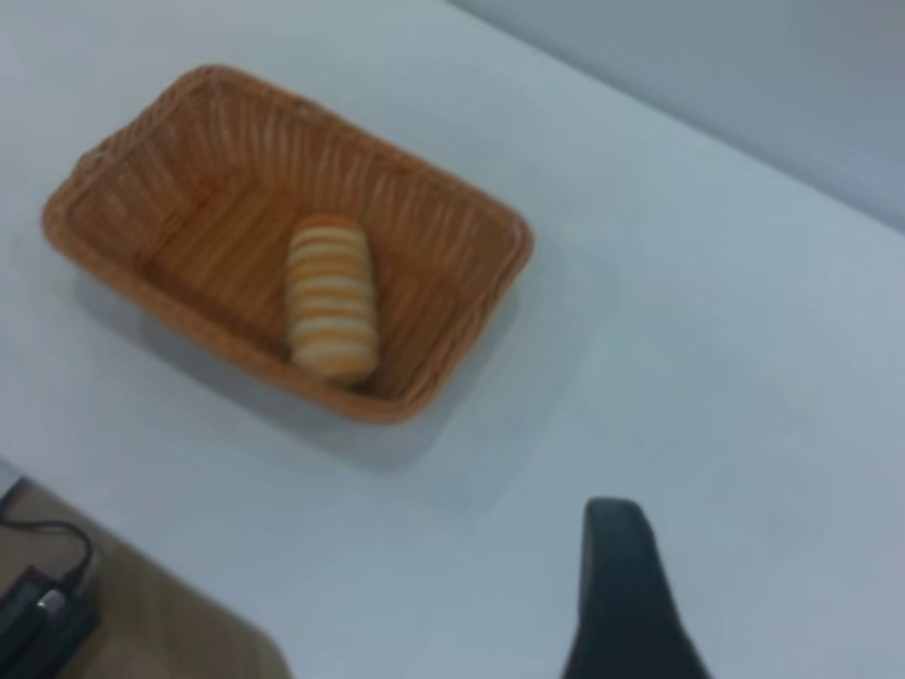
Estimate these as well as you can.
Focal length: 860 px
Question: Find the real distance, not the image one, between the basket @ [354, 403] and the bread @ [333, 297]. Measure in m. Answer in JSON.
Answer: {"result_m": 0.098}

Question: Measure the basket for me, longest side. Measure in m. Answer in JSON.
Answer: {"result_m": 0.298}

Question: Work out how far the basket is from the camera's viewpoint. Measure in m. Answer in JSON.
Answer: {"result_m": 0.542}

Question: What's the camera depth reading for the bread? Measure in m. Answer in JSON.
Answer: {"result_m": 0.607}

